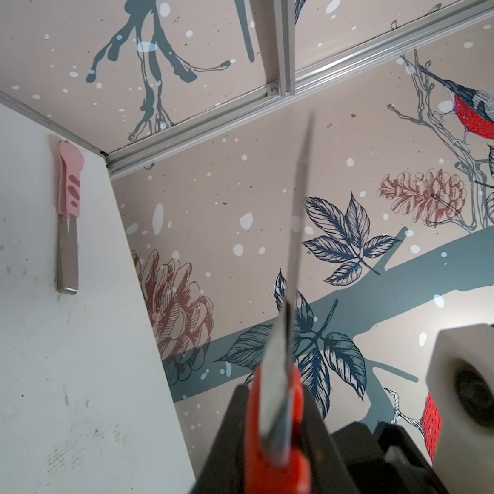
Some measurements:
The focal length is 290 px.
From where this photo was taken, how far away is the utility knife located at (274, 408)?
That's 2.6 inches.
